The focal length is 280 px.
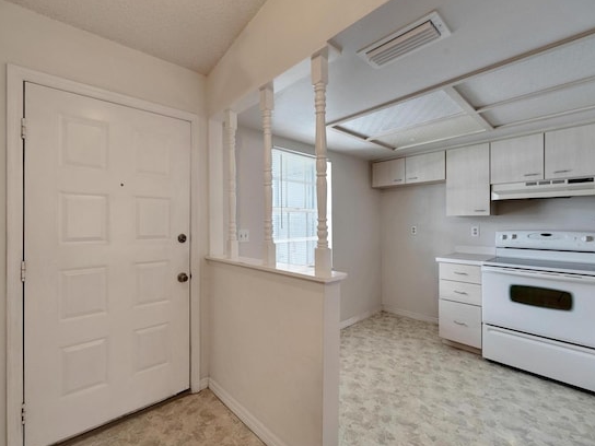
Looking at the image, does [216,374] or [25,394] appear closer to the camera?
[25,394]

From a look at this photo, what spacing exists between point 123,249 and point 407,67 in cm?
212

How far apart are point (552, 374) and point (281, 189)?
9.29ft

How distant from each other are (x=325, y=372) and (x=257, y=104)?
1.82 metres

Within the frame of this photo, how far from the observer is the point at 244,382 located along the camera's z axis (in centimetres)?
185

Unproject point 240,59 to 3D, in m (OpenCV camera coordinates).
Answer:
(-0.39, -1.10, 1.83)

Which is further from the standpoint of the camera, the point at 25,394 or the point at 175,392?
the point at 175,392

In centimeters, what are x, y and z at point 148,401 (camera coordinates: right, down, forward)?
(-105, 125, 190)

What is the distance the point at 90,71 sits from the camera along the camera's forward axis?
1677 mm

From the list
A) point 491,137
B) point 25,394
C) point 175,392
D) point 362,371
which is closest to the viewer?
point 25,394

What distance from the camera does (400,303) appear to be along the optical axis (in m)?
4.05

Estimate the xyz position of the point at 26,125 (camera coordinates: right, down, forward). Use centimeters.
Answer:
(-150, -54, 146)

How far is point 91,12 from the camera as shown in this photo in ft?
5.01

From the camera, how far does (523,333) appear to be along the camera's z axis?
8.36ft

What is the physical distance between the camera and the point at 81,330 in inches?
64.8

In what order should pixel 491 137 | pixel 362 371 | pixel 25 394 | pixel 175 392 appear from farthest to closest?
pixel 491 137 > pixel 362 371 > pixel 175 392 > pixel 25 394

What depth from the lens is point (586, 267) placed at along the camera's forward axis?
248 cm

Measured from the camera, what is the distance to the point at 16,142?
1426 millimetres

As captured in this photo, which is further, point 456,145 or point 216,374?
point 456,145

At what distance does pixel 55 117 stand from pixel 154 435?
6.57 feet

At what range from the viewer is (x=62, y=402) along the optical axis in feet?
5.19

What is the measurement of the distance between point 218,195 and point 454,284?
2611 millimetres

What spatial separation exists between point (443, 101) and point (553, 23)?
2.69ft
